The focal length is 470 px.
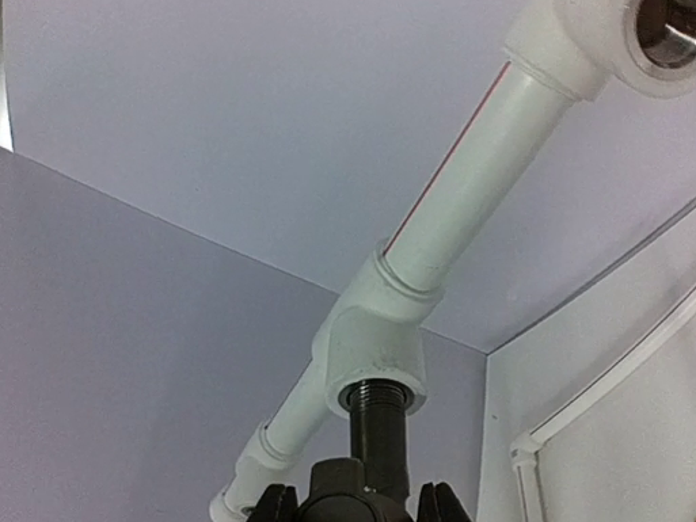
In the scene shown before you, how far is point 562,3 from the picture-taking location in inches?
3.85

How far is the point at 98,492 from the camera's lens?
46.1 cm

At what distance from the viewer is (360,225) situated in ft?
2.083

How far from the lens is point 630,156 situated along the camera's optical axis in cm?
45.9

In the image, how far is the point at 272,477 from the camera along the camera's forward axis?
0.266m

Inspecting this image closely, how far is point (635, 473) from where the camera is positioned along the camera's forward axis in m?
0.395

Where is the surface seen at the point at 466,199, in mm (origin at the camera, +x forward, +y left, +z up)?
(141, -37, 19)

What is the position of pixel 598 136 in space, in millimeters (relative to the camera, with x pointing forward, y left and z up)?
(453, -277, 140)

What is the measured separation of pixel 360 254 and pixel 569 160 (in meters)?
0.323

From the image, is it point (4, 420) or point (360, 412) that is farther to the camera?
point (4, 420)

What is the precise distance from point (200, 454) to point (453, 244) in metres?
0.517

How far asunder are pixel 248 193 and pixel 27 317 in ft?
1.183

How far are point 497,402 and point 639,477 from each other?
12.72 inches

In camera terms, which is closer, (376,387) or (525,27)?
(525,27)

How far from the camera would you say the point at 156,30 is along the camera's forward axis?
460 mm

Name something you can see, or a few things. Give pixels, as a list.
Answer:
- faucet (372,450)

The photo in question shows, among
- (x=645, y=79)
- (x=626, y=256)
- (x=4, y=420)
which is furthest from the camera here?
(x=626, y=256)

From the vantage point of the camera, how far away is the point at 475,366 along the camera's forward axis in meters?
0.787
